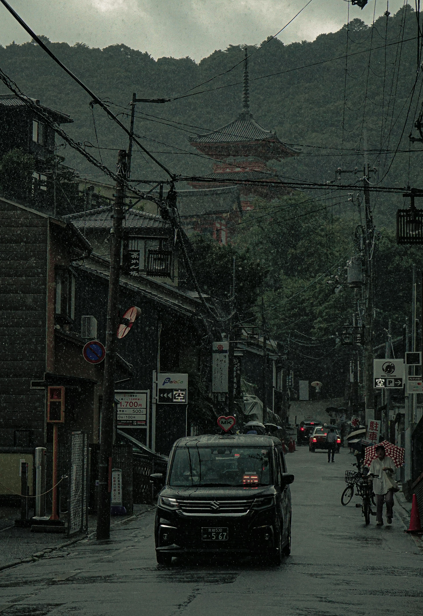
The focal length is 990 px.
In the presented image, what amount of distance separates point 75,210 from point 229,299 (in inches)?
408

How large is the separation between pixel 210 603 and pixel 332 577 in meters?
3.23

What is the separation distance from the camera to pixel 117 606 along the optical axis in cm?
1077

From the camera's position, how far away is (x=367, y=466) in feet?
88.7

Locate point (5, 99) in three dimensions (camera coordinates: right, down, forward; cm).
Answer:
(-1313, -1326, 6339)

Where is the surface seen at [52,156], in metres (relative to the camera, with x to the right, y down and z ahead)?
(-9.54, -9.08, 59.48)

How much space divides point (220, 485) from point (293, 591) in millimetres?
3341

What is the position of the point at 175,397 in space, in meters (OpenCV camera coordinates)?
(-1.39, 3.51, 38.49)

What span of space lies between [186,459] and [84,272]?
88.9 ft

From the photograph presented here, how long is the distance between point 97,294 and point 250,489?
1151 inches

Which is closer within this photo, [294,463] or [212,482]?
[212,482]

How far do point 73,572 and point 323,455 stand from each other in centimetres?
5403

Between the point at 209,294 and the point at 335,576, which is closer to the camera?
the point at 335,576

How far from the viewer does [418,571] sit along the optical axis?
48.8 ft

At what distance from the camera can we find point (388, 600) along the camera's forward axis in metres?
11.6

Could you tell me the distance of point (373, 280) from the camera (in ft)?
160

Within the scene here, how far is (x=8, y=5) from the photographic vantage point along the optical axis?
1255 cm

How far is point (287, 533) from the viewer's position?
1613cm

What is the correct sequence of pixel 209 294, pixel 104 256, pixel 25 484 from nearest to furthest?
pixel 25 484 < pixel 104 256 < pixel 209 294

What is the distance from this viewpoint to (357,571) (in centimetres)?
1444

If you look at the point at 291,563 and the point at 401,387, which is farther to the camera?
the point at 401,387

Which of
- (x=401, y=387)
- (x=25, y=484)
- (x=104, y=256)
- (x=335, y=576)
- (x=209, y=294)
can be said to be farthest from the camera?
(x=209, y=294)

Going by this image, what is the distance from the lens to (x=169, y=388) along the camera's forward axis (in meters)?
38.6
